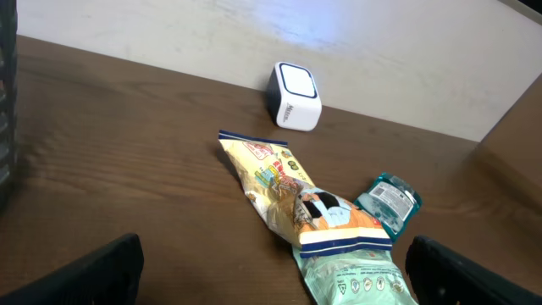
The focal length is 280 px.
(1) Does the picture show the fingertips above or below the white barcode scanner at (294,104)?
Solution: The fingertips appear below the white barcode scanner at (294,104) in the picture.
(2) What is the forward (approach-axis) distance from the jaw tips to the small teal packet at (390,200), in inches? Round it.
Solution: 10 in.
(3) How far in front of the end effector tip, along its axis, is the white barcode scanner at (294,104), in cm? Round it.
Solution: Close to 41 cm.
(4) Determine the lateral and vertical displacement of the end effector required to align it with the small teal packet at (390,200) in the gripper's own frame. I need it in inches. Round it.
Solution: The gripper should go 6 in right and 6 in down.
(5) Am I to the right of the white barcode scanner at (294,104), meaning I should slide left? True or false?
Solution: False.
